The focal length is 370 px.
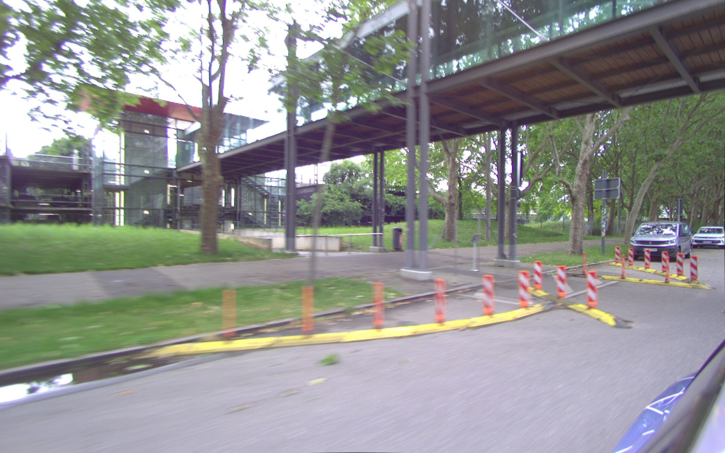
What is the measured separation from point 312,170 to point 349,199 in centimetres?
563

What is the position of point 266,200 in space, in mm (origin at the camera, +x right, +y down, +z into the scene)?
(-8585, -1949, 35293)

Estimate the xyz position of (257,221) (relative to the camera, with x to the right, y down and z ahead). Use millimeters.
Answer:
(-8885, -97, 33202)

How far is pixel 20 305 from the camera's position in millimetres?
6363

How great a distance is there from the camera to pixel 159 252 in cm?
1232

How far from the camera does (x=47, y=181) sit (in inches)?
1430

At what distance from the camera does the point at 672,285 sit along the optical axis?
31.0 feet

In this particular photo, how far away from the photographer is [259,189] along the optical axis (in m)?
34.8

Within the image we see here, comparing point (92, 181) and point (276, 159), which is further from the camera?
point (92, 181)

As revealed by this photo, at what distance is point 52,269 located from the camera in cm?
970

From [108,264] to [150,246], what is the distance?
2.87 metres

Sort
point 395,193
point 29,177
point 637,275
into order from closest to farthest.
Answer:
1. point 637,275
2. point 29,177
3. point 395,193

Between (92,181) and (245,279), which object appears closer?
(245,279)

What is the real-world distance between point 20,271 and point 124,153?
2156 centimetres

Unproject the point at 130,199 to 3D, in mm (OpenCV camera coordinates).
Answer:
(-17041, -1617, 28126)

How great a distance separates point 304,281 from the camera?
902 centimetres

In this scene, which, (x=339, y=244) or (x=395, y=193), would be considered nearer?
(x=339, y=244)

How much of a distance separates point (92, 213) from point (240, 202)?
11.4 meters

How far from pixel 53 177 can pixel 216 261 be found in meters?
30.6

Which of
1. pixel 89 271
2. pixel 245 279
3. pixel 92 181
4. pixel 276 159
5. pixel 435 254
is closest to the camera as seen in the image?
pixel 245 279

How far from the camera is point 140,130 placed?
28.5 metres

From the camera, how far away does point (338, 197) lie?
37358mm

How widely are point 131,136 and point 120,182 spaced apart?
3.97 meters
